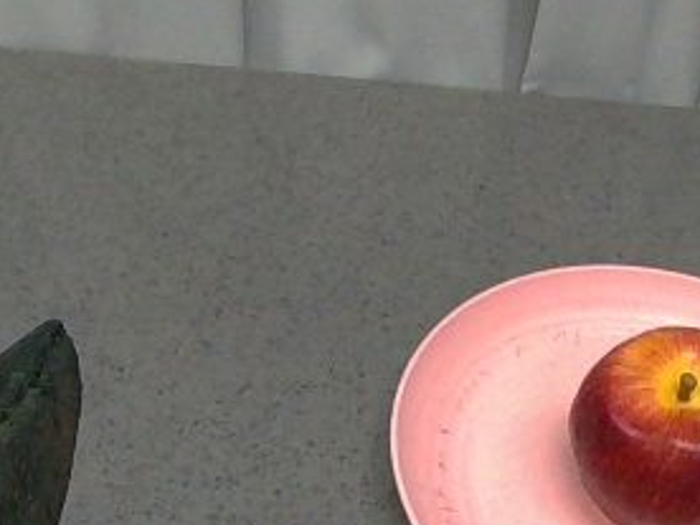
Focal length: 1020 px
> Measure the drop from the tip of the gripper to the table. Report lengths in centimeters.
approx. 28.2 cm
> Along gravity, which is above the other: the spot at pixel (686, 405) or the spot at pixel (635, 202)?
the spot at pixel (686, 405)
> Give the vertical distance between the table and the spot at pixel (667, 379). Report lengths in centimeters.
approx. 7.6 cm
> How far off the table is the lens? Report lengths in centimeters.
approx. 35.2 cm
